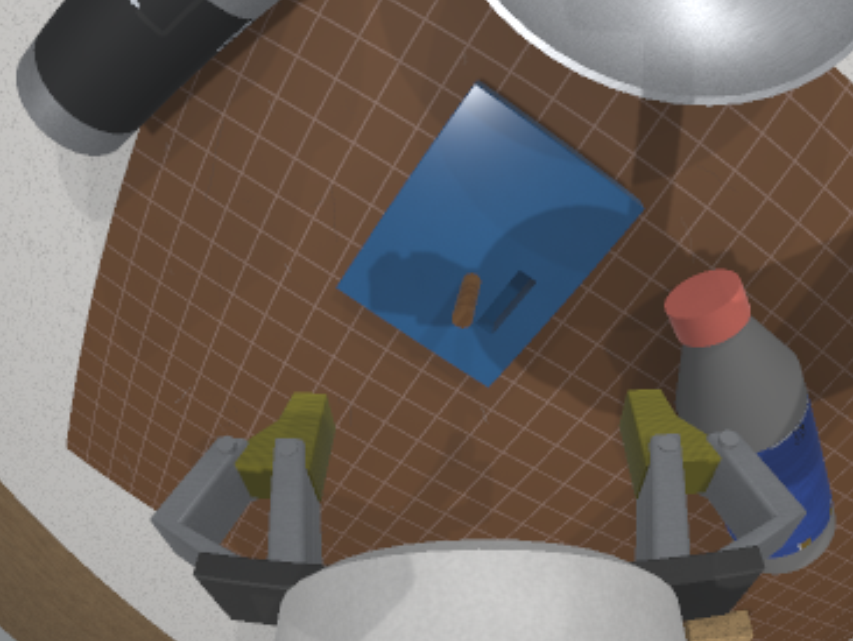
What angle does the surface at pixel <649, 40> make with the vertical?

~50°.

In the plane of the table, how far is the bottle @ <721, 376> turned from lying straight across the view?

~59°.

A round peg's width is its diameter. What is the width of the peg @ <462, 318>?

~0.7 centimeters.

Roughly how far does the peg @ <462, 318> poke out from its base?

~3.1 centimeters.

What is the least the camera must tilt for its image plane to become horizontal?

~30°.

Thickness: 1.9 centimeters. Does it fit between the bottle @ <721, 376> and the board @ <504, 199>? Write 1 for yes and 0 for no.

1

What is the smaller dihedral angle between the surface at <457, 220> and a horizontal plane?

~0°.

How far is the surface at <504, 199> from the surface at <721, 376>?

~10.2 centimeters.

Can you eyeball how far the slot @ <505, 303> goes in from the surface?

~1.1 centimeters.

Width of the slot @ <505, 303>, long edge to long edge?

~0.8 centimeters.

